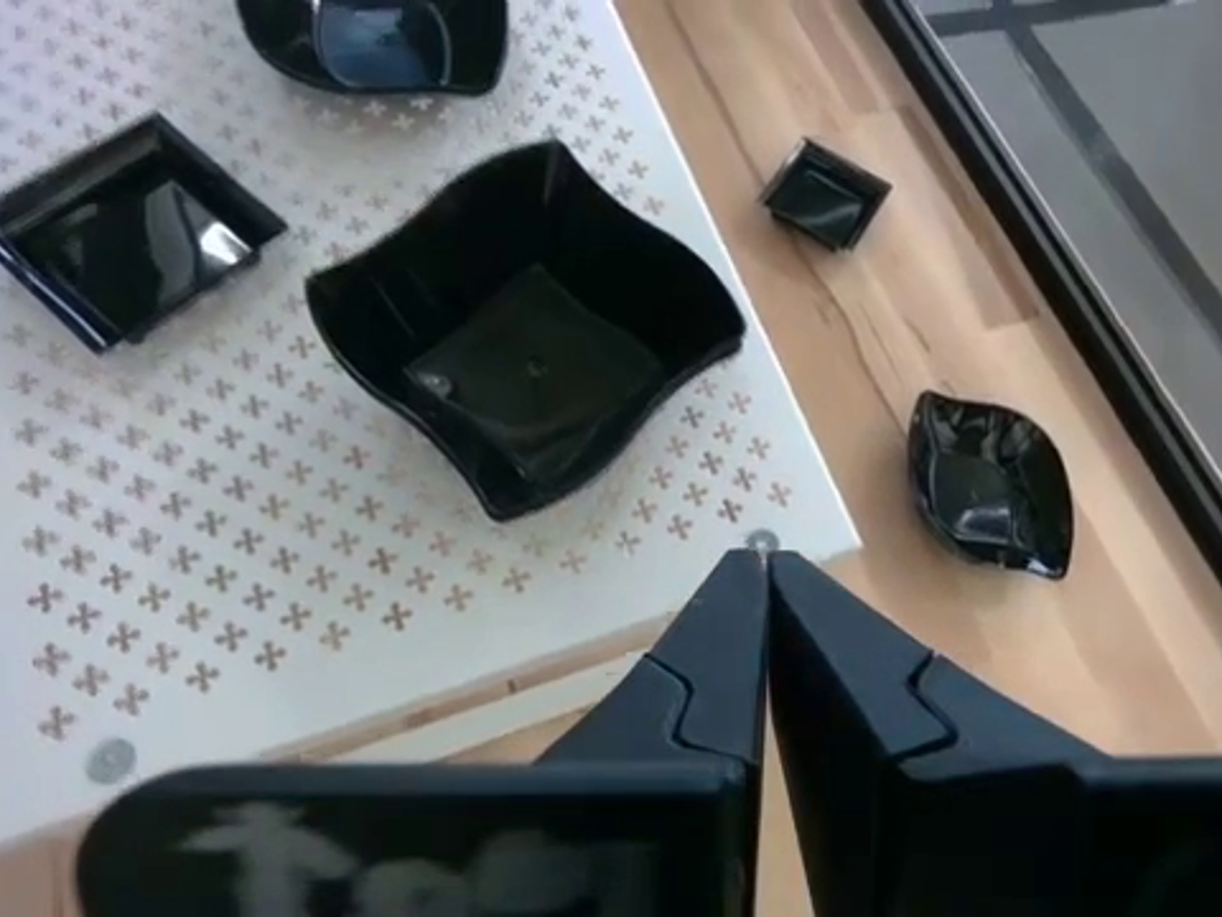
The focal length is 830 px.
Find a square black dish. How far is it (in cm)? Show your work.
Pixel: (133, 225)
Endpoints: (31, 290), (217, 165)
Size in pixels = sqrt((217 - 31)**2 + (290 - 165)**2) = 224 px
Physical size ~ 6.1 cm
Depth = focal length * physical size / size in pixels = 830 * 6.1 / 224 = 22.6 cm
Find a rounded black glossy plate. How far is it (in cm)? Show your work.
Pixel: (989, 467)
Endpoints: (911, 469), (1071, 501)
Size in pixels = sqrt((1071 - 911)**2 + (501 - 469)**2) = 163 px
Physical size ~ 8.3 cm
Depth = focal length * physical size / size in pixels = 830 * 8.3 / 163 = 42.3 cm
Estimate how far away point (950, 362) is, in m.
0.47
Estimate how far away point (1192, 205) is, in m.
1.78
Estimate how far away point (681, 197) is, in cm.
29.0
